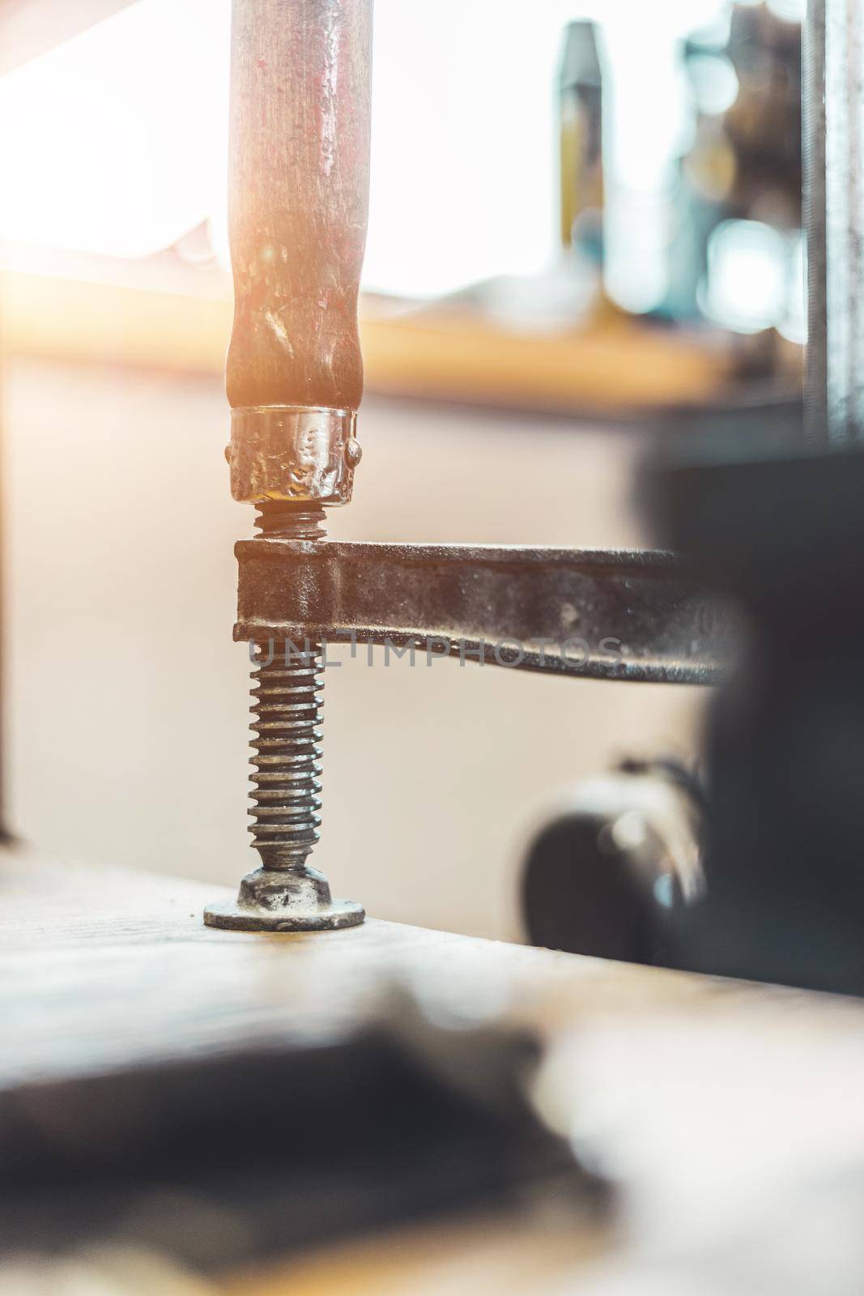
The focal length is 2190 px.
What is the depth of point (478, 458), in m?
1.215
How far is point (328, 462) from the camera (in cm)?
46.5
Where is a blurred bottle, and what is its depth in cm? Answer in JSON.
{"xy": [582, 139], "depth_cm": 143.5}
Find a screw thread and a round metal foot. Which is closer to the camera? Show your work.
Screw thread: at (287, 726), depth ~ 48.9 cm
Round metal foot: at (285, 919), depth ~ 43.3 cm
Compare the depths: 43.3 < 48.9
Closer: round metal foot
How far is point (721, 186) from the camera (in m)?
1.469
